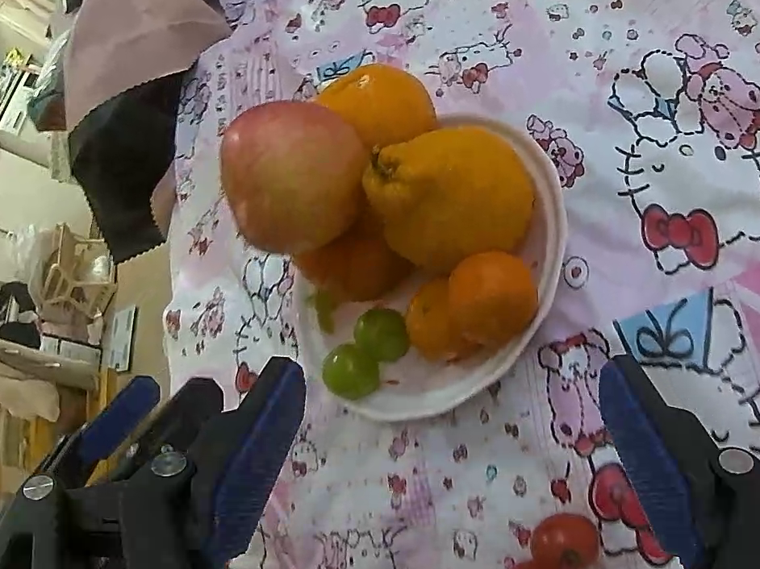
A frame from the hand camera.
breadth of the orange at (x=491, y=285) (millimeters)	42
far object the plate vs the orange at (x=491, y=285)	plate
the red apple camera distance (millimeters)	219
